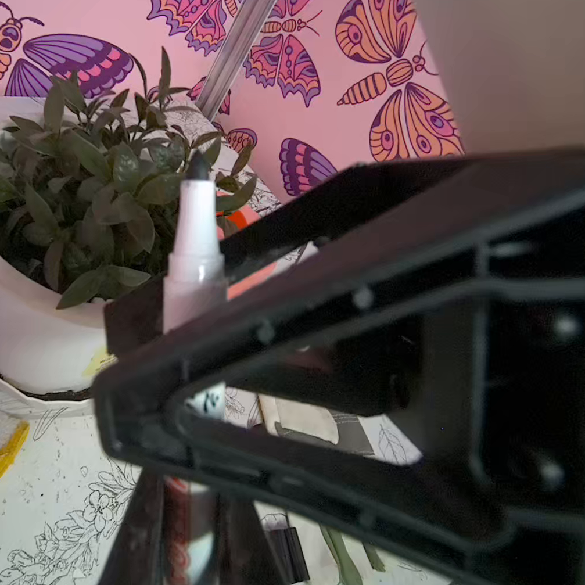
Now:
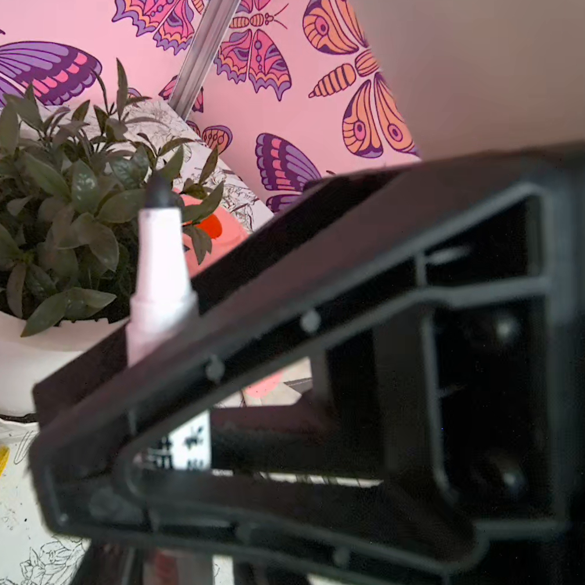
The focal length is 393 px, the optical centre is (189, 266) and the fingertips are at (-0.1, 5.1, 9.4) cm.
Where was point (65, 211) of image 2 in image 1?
[105, 190]
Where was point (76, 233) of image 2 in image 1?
[116, 211]
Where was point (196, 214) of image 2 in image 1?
[228, 204]
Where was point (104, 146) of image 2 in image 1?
[140, 135]
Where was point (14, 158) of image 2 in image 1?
[56, 138]
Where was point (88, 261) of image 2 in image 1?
[122, 243]
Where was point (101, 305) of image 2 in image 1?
[134, 285]
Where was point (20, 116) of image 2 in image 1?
[65, 98]
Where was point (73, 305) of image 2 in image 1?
[106, 283]
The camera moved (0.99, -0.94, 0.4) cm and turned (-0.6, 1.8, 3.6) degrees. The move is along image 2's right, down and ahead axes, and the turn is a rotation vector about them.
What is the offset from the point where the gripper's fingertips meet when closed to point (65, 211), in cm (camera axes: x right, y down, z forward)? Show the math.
Same point in image 1: (105, 190)
Lens distortion: small
With the camera's turn undone = (105, 190) rotated by (0.6, -1.8, -3.6) degrees = (87, 191)
Parallax in x = 87 - 65 = 22 px
Pixels from centre = 87 - 189 = -102 px
Depth = (focal length × move right - pixels from centre × move ahead) / parallax = (393 × 0.99 - (-102) × 0.4) / 22 = (389.07 - (-40.8)) / 22 = 429.87 / 22 = 19.5 cm
Right of the camera = (x - centre x) × depth / focal length = (65 - 189) × 19.5 / 393 = -6.2 cm
Down from the camera = (y - centre y) × depth / focal length = (211 - 266) × 19.5 / 393 = -2.7 cm
Offset = (right, down, depth) - fingertips = (-6.2, -2.7, 19.5) - (-0.1, 5.1, 9.4) = (-6.1, -7.8, 10.1) cm
Is that point where the fingertips would close? no
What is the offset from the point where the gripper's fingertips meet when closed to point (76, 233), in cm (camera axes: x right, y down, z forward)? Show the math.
Same point in image 1: (116, 211)
Lens distortion: small
With the camera's turn undone = (116, 211) rotated by (0.6, -1.8, -3.6) degrees = (100, 212)
Parallax in x = 100 - 76 = 24 px
Pixels from centre = 100 - 189 = -89 px
Depth = (focal length × move right - pixels from centre × move ahead) / parallax = (393 × 0.99 - (-89) × 0.4) / 24 = (389.07 - (-35.6)) / 24 = 424.67 / 24 = 17.7 cm
Right of the camera = (x - centre x) × depth / focal length = (76 - 189) × 17.7 / 393 = -5.1 cm
Down from the camera = (y - centre y) × depth / focal length = (233 - 266) × 17.7 / 393 = -1.5 cm
Offset = (right, down, depth) - fingertips = (-5.1, -1.5, 17.7) - (-0.1, 5.1, 9.4) = (-5.0, -6.6, 8.3) cm
Is that point where the fingertips would close? no
